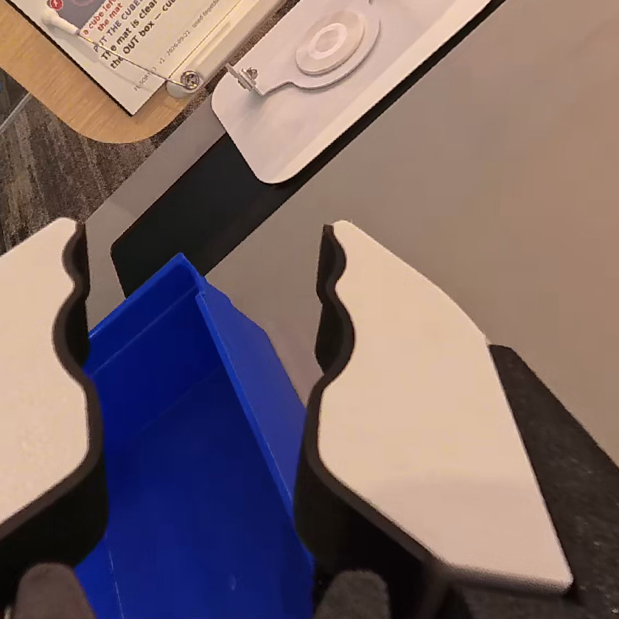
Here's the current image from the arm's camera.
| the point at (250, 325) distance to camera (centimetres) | 39.4 |
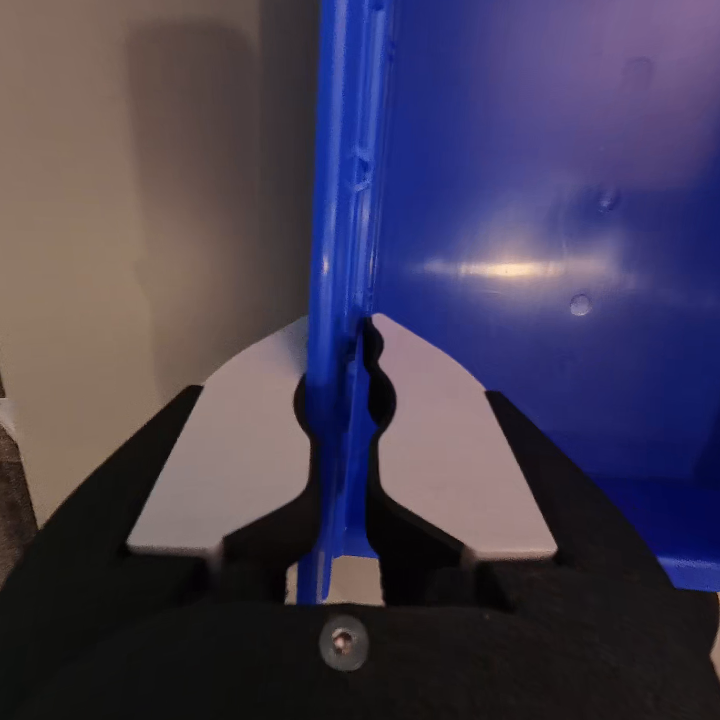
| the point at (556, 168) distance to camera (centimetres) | 17.1 |
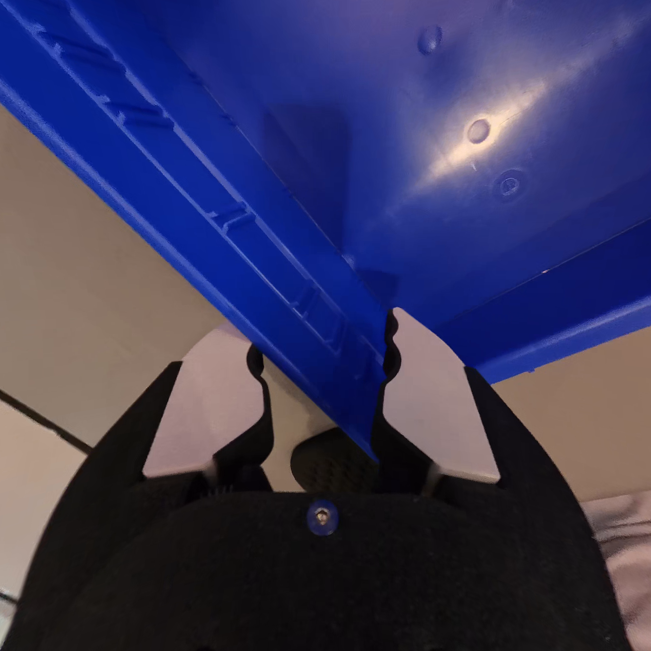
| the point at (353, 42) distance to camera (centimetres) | 12.7 |
